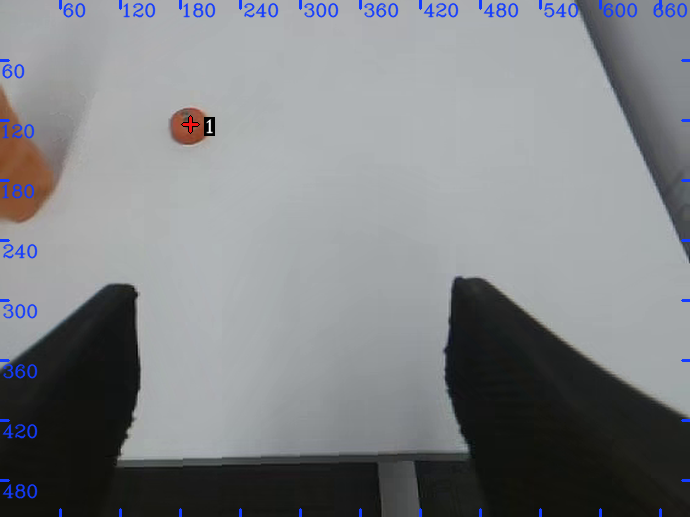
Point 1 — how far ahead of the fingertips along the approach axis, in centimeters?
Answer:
Approximately 34.9 cm
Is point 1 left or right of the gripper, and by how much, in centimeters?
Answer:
7.6 cm to the left
